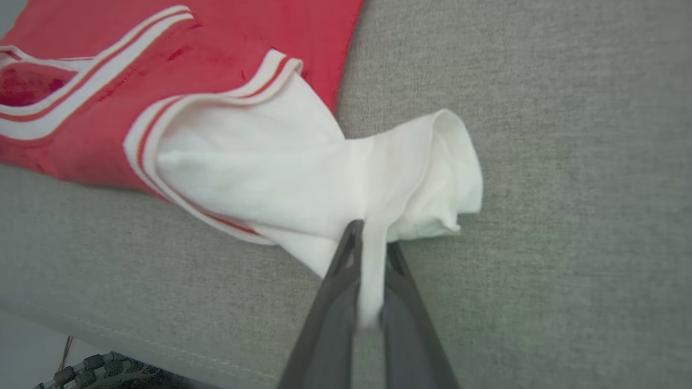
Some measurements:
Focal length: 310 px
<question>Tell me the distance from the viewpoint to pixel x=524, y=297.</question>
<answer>10.2 centimeters</answer>
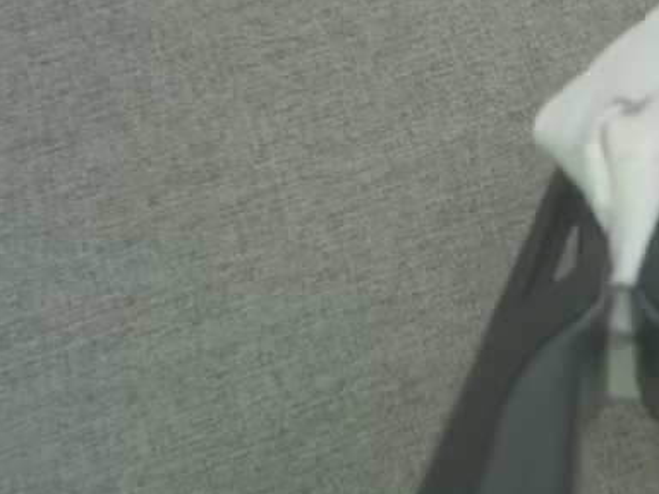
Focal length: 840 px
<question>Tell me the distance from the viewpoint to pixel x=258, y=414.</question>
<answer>17.3 centimeters</answer>
